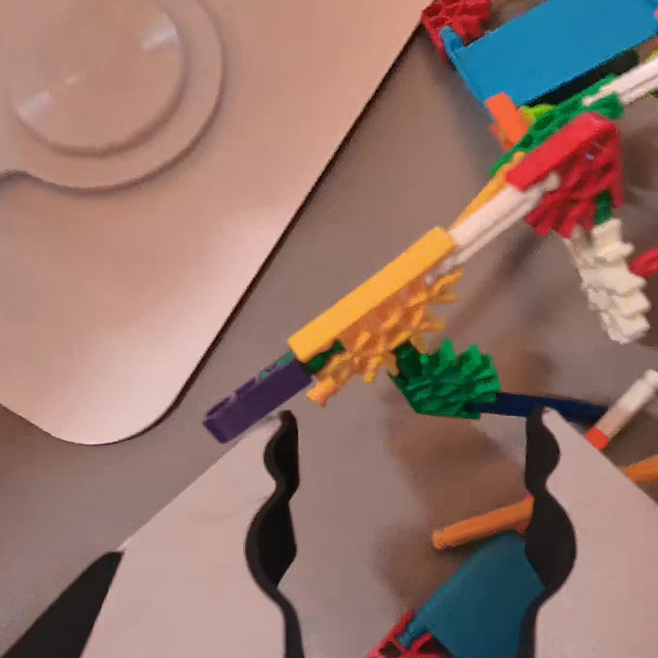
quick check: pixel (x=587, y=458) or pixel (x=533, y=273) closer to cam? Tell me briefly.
Going with pixel (x=587, y=458).
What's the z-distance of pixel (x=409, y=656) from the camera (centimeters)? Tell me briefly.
Looks like 15.8 cm.
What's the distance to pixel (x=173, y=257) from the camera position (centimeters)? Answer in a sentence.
That's 22.8 cm.
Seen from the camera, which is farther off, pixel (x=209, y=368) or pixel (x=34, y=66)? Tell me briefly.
Probably pixel (x=34, y=66).
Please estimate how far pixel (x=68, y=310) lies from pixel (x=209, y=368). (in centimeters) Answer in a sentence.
I get 5.2 cm.
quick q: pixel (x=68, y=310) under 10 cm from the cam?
Nope.
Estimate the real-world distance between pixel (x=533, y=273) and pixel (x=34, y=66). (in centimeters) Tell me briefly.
Best guess: 18.5 cm.
